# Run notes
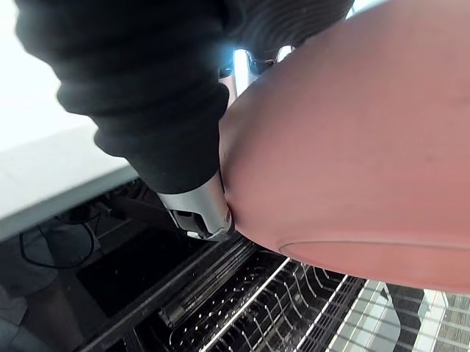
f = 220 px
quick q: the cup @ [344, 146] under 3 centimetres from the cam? nope
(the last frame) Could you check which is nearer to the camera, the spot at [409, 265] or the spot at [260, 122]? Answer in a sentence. Comparing the spot at [409, 265] and the spot at [260, 122], the smaller distance from the camera belongs to the spot at [260, 122].
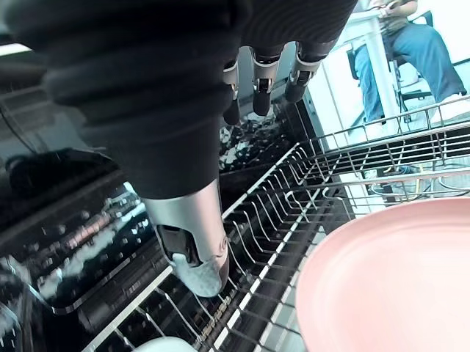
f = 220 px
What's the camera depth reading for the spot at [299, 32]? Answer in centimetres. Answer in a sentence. By my estimate, the spot at [299, 32] is 7.9 centimetres from the camera.
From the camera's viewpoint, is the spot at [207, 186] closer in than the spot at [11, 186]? yep
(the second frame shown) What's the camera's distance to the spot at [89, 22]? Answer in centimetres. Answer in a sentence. Seen from the camera, the spot at [89, 22] lies at a depth of 3.7 centimetres.
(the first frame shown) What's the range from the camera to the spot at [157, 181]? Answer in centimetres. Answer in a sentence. The camera is separated from the spot at [157, 181] by 6.0 centimetres.
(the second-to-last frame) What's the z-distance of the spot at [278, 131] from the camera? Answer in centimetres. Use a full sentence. The distance between the camera and the spot at [278, 131] comes out to 6.1 centimetres.
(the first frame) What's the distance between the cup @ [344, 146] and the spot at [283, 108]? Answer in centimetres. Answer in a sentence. The estimated distance from the spot at [283, 108] to the cup @ [344, 146] is 2.0 centimetres.
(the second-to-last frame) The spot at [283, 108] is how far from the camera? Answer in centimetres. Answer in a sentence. The spot at [283, 108] lies at roughly 6.1 centimetres from the camera.
